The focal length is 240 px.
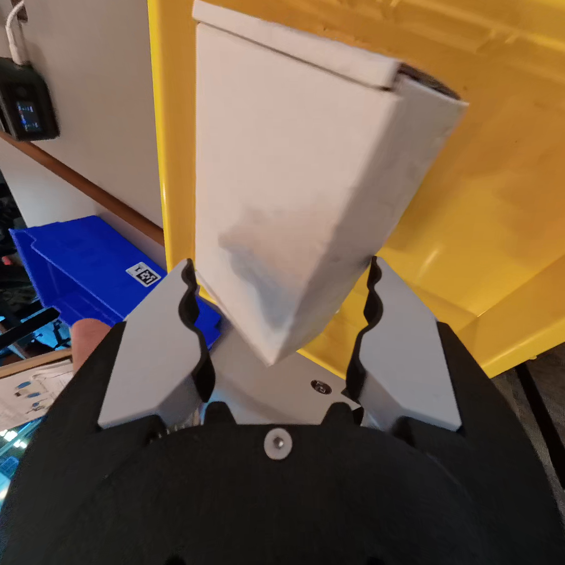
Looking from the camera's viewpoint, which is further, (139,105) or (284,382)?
(284,382)

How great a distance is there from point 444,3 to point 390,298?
10.7 centimetres

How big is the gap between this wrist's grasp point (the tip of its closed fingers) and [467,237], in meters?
0.16

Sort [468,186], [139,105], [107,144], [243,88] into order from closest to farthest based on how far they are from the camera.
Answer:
[243,88] < [468,186] < [139,105] < [107,144]

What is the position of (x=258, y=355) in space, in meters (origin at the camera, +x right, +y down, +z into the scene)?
(-0.043, 0.128, 0.419)

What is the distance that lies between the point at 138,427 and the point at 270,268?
0.280 feet

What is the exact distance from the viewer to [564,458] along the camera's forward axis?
48.8cm

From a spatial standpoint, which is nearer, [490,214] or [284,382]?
[490,214]

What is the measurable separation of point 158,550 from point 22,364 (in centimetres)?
73.6

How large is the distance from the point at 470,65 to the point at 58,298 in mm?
649

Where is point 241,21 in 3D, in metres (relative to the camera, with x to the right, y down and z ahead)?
(-0.015, -0.095, 0.087)

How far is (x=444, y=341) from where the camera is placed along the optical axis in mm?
79

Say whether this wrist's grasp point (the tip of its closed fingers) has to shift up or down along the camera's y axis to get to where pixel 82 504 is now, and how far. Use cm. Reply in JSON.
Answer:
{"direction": "down", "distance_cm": 5.6}

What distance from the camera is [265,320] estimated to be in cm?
14.4

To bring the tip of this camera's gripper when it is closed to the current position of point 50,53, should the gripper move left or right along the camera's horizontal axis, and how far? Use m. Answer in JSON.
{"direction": "left", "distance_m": 0.258}

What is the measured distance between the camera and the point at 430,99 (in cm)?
7.3

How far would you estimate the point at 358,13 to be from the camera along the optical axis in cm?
12.2

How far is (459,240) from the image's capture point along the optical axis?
196 millimetres

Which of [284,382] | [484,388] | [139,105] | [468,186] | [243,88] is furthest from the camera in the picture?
[284,382]

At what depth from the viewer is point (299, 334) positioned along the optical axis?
14.8 cm

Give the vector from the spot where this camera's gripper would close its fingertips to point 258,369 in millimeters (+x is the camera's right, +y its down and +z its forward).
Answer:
(-45, 179, 294)

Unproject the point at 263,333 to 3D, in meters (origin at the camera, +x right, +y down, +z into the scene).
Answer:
(-0.012, 0.032, 0.150)

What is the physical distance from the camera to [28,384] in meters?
0.57

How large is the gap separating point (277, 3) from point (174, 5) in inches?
2.62

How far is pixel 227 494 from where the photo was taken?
0.142 ft

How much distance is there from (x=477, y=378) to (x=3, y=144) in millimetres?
653

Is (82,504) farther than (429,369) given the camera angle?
No
